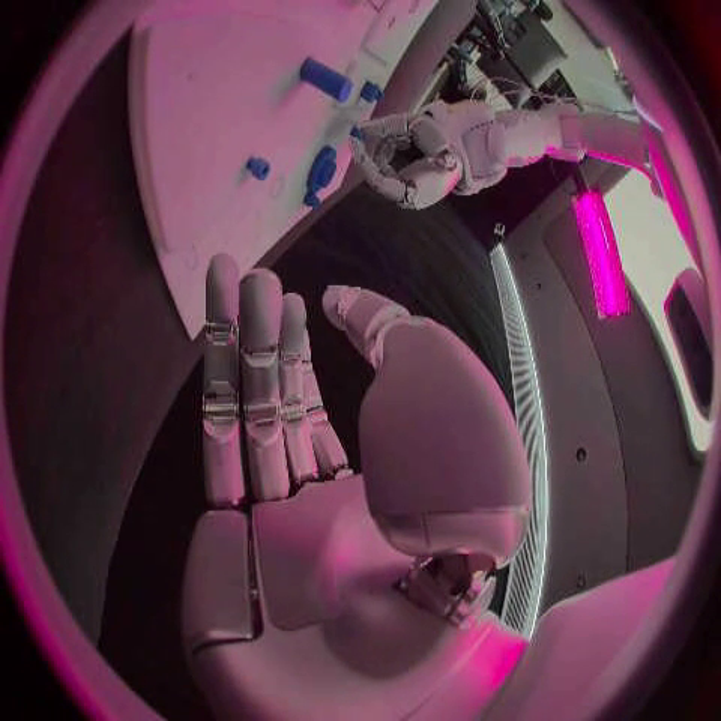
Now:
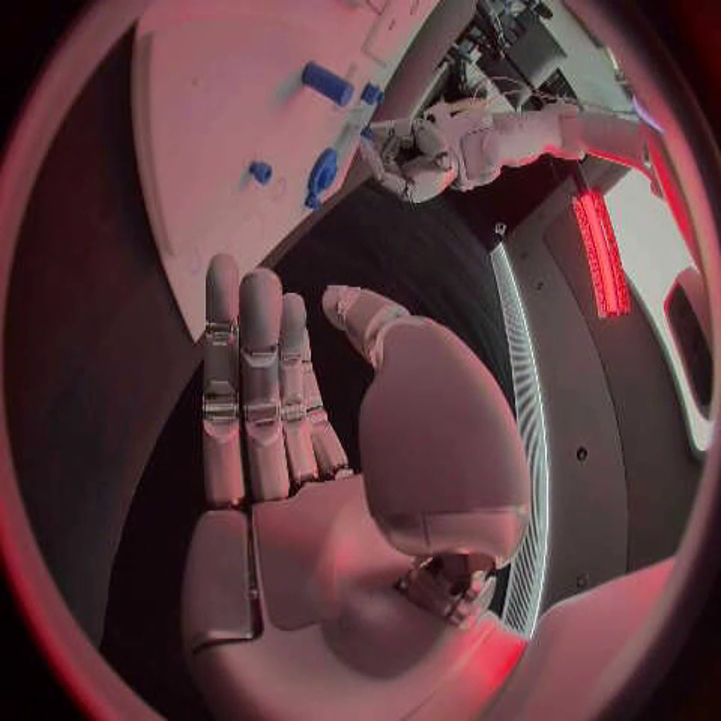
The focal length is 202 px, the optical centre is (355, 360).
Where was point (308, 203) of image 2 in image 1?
[307, 201]
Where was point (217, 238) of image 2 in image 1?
[214, 234]
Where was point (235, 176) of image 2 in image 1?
[232, 172]
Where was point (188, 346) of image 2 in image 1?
[185, 344]
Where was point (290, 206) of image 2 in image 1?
[289, 204]
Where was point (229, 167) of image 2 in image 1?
[226, 163]
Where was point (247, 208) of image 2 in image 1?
[245, 205]
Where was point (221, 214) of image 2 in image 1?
[218, 210]
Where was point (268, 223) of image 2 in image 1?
[266, 220]
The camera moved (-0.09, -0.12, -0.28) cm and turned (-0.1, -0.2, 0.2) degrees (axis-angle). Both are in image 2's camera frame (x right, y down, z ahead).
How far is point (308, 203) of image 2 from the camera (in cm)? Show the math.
Same point in image 1: (307, 201)
Lens distortion: too large to triangulate
Depth ≈ 28.0 cm
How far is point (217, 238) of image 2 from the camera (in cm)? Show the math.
Same point in image 1: (214, 234)
Lens distortion: too large to triangulate
Depth ≈ 14.1 cm
